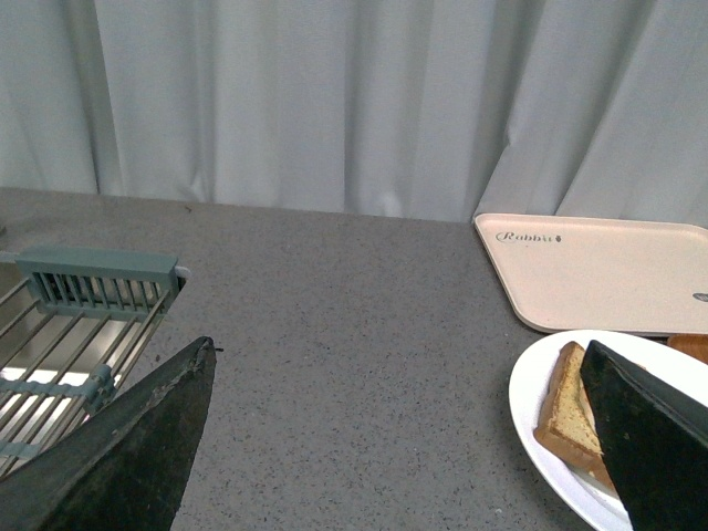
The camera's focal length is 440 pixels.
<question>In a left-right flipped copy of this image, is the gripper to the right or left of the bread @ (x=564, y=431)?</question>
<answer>right</answer>
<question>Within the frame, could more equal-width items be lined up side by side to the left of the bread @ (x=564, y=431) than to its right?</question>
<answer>yes</answer>
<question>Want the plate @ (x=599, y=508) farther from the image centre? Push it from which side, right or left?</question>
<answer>left</answer>
